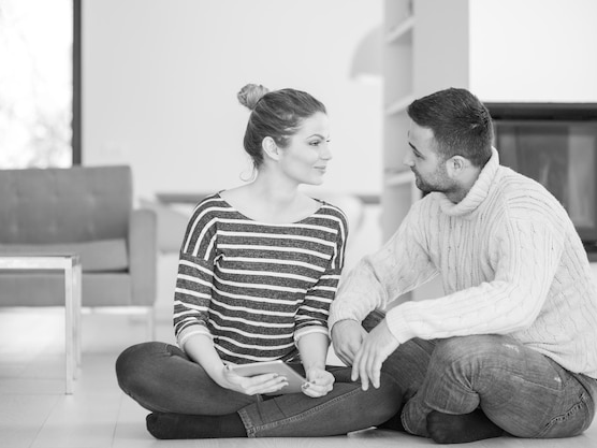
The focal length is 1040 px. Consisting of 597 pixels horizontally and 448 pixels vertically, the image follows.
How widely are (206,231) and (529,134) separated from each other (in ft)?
6.42

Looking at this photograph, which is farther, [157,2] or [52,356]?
[157,2]

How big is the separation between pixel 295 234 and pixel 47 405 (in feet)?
3.40

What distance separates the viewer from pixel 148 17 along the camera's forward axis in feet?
24.2

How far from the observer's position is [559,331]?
2.29 m

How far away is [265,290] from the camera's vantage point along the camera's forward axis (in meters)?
2.38

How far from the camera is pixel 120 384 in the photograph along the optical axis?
7.68 ft

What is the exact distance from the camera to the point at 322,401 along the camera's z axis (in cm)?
233

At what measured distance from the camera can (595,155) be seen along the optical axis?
13.1 ft

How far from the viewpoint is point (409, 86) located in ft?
17.7

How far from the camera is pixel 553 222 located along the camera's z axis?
2232 mm

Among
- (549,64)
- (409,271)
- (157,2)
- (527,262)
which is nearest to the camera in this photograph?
(527,262)

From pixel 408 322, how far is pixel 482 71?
6.40 feet

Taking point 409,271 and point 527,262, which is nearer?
point 527,262

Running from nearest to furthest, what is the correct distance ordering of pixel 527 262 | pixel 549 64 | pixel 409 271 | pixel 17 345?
pixel 527 262 → pixel 409 271 → pixel 549 64 → pixel 17 345

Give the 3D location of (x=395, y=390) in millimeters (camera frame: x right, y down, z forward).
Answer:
(224, 384, 2400)

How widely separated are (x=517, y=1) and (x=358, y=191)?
3.80 m

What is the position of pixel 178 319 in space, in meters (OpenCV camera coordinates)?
(-0.27, 0.21, 2.33)

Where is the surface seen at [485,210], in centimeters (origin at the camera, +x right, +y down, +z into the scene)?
(42, -3, 233)

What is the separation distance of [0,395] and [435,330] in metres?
1.63

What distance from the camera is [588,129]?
398 centimetres

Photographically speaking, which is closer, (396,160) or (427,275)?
(427,275)

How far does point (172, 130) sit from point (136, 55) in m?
0.58
